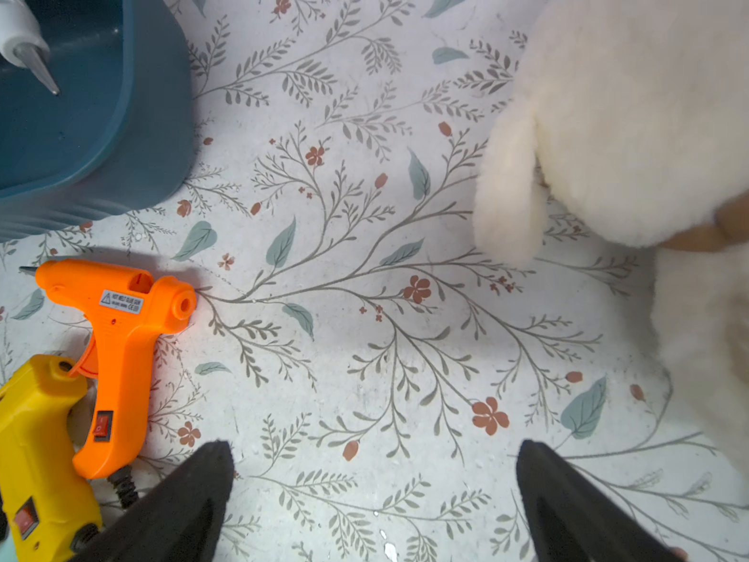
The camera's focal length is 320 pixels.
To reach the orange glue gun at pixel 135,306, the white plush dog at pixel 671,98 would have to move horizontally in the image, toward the left.
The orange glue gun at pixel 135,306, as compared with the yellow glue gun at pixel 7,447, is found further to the right in the image.
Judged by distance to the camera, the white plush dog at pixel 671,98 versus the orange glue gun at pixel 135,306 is closer.
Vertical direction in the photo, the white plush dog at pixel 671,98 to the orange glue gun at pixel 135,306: down.
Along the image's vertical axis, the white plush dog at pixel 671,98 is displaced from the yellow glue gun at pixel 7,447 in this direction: up.
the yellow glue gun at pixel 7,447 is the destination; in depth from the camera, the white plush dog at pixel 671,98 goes farther
